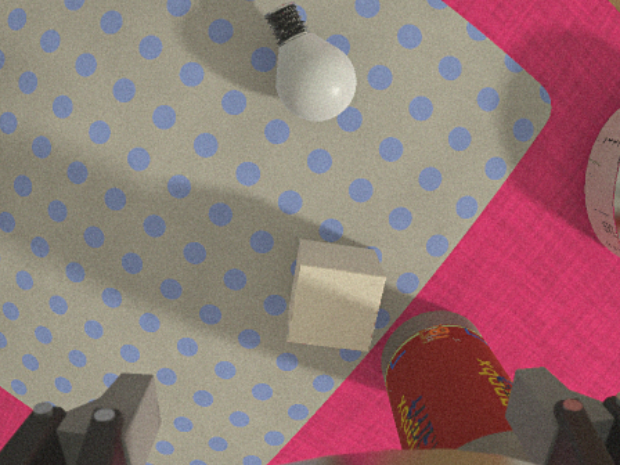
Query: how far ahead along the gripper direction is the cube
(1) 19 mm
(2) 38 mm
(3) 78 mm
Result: 3
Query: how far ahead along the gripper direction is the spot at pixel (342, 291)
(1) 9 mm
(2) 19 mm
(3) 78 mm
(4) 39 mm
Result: 3
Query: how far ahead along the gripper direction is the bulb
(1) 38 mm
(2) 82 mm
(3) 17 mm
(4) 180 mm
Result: 2
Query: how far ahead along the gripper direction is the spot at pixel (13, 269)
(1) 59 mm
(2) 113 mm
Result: 2
